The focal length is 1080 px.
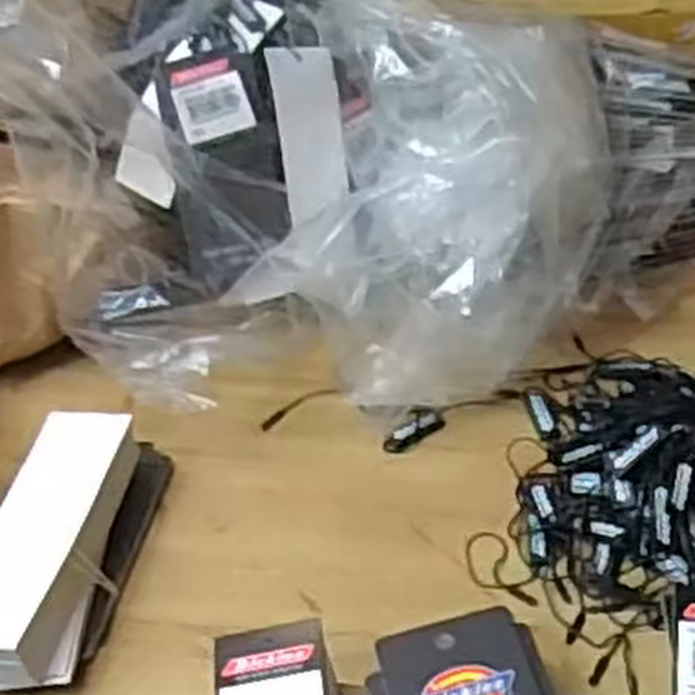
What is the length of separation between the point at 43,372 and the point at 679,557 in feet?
1.136

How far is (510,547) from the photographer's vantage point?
440 millimetres

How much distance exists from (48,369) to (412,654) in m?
0.297

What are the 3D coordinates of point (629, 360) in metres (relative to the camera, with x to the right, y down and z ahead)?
(0.133, 0.006, 0.506)

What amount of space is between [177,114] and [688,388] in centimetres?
27.7

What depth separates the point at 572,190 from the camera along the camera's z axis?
49.2 centimetres

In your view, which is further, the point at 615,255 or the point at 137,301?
the point at 615,255

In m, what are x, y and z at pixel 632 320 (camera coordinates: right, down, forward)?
(0.139, -0.013, 0.520)

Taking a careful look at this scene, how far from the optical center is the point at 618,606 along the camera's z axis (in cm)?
40.9

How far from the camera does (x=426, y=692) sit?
0.360 metres

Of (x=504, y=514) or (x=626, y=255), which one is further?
(x=626, y=255)

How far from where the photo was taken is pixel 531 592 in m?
0.422

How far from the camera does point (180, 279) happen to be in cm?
46.4

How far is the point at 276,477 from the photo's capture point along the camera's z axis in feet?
1.618

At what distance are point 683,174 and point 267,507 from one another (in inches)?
10.36

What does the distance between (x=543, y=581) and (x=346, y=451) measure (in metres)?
0.118

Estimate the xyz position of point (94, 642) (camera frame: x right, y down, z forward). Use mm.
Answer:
(-100, 117, 432)

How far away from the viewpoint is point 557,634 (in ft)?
1.332

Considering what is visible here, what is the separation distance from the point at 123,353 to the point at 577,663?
24.0cm

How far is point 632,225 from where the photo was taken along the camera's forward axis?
20.88 inches

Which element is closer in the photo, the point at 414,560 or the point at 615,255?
the point at 414,560
